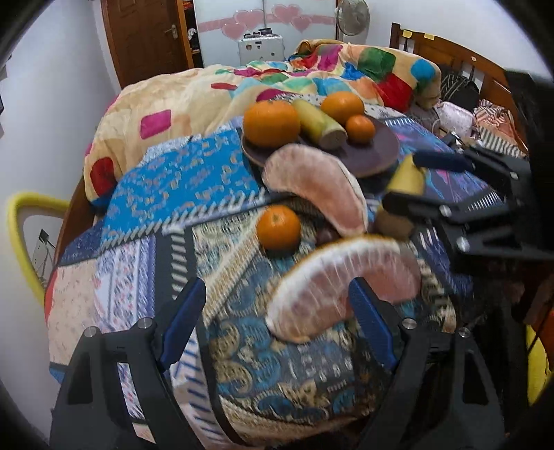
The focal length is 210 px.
(1) Find the depth of pixel (140, 236). Give it in cm. A rough figure will do.
Solution: Roughly 18 centimetres
(2) Find the distance between pixel (426, 210) and pixel (194, 54). Give it in cm. A rough figure will do.
Solution: Roughly 212 centimetres
(3) Pixel (113, 237) — depth in cm? A rough figure will do.
Solution: Roughly 18 centimetres
